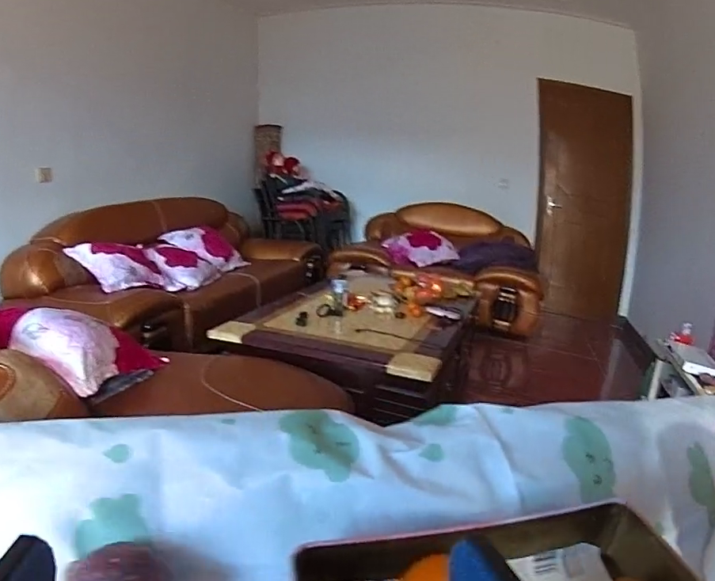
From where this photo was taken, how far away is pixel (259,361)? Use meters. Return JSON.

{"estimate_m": 1.499}

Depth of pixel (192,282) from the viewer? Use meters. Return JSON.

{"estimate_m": 2.461}

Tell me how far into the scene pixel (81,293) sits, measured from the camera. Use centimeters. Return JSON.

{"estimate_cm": 197.7}

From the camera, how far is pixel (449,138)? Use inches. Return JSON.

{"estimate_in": 164.9}

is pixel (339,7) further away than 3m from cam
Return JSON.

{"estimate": true}

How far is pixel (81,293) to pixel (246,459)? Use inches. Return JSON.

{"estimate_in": 83.5}

